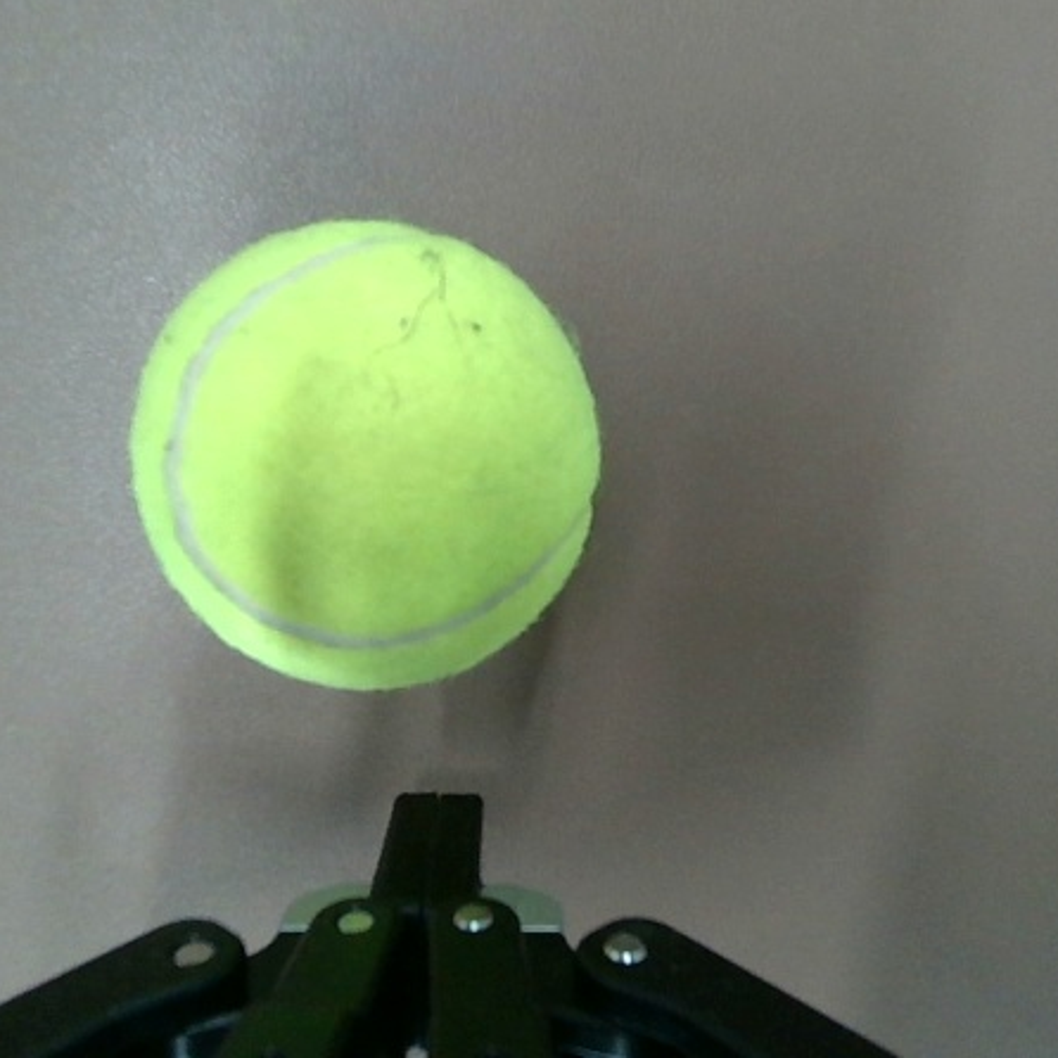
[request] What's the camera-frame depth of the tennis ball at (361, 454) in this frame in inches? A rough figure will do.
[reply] Around 4 inches
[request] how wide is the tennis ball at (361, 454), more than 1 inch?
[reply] Yep
